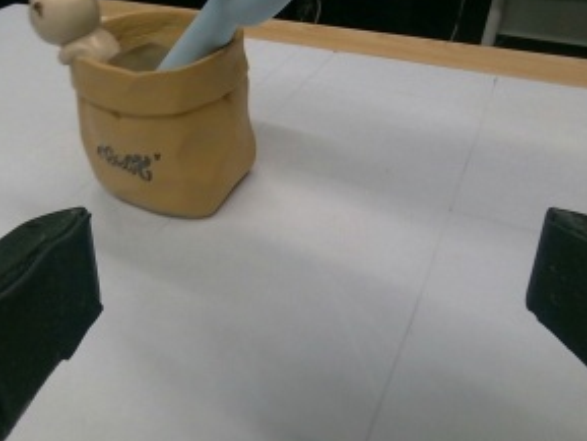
Please tell me the depth of point x=384, y=320 as seen from the camera. I need it in mm. A rough figure will do. Answer in a sentence.
Answer:
The depth is 169 mm.
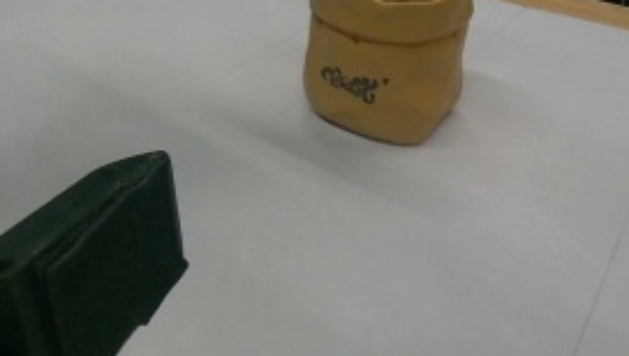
Please tell me the depth of point x=625, y=257 as seen from the camera. I need it in mm. A rough figure will do. Answer in a sentence.
Answer:
The depth is 188 mm.
